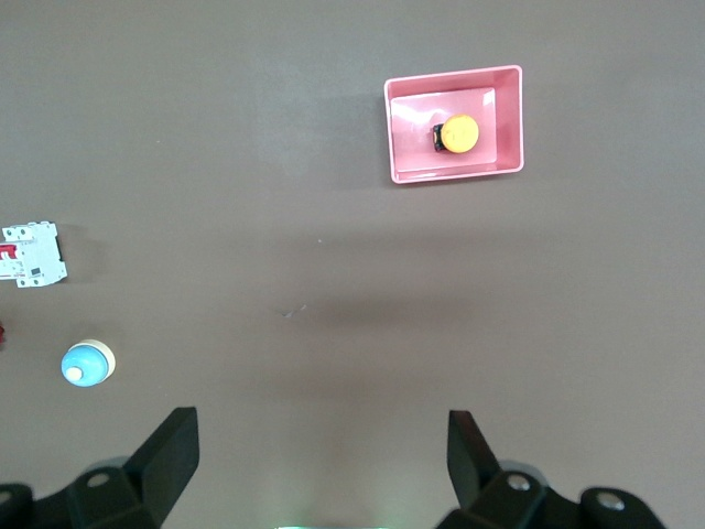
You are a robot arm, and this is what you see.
Input: Does the yellow button have a width above 8.4 centimetres?
Output: No.
Input: As the camera sees it, how much left or right, up or down, and forward or back does the pink bin near (x=486, y=94) need to travel to get to the yellow button near (x=461, y=131)? Answer in cm.
Output: Left 4.7 centimetres / down 6.6 centimetres / back 6.6 centimetres.
